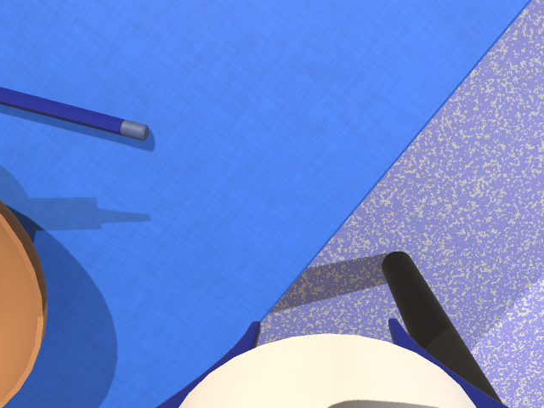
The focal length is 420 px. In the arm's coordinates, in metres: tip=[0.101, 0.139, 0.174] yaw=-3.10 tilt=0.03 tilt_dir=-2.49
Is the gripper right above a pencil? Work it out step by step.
Pencil: at (61, 111)
Where the gripper would land: (318, 227)
Error right in the picture: about -0.147 m
Error up in the picture: about 0.077 m
Picture right, in the arm's axes = (cos(yaw), sin(yaw)) = (cos(-3.10), sin(-3.10)) = (-0.999, -0.042)
Picture up, in the arm's axes = (-sin(yaw), cos(yaw)) = (0.042, -0.999)
Move = error right * picture right + error up * picture up = -0.147 * (-0.999, -0.042) + 0.077 * (0.042, -0.999) = (0.150, -0.071) m
Goal = tip + move = (0.101, 0.139) + (0.150, -0.071) = (0.251, 0.068) m
Length of the move = sqrt(0.150^2 + (-0.071)^2) = 0.166 m
Lined up (within 0.02 m)? 0.166 >= 0.02, so no
